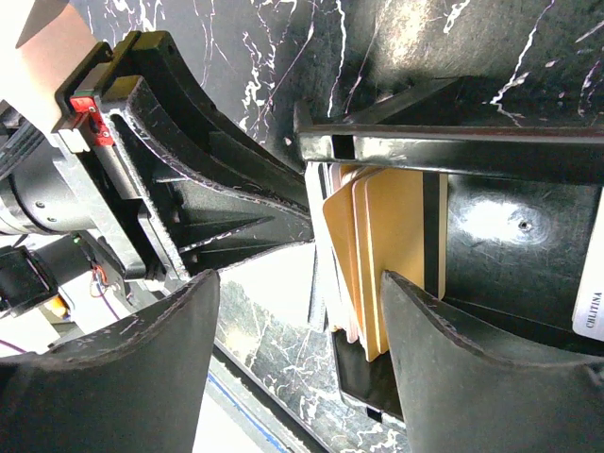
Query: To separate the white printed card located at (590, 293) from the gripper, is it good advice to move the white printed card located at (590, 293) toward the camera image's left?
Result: No
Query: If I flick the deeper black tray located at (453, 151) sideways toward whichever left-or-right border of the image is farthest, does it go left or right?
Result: Left
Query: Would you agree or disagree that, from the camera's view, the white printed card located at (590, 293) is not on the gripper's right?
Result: Disagree
